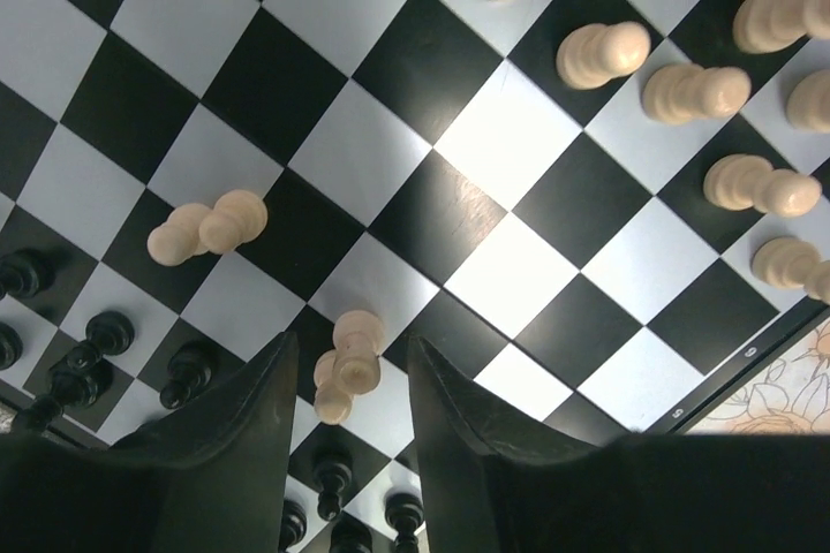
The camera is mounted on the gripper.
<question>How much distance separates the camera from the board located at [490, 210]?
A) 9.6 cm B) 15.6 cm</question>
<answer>B</answer>
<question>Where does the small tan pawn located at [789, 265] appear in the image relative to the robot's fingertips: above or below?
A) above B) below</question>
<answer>A</answer>
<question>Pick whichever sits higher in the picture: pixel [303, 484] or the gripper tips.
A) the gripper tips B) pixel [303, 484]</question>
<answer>A</answer>
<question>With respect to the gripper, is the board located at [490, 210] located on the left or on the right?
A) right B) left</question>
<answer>A</answer>
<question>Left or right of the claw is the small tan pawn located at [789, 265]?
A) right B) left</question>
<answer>A</answer>
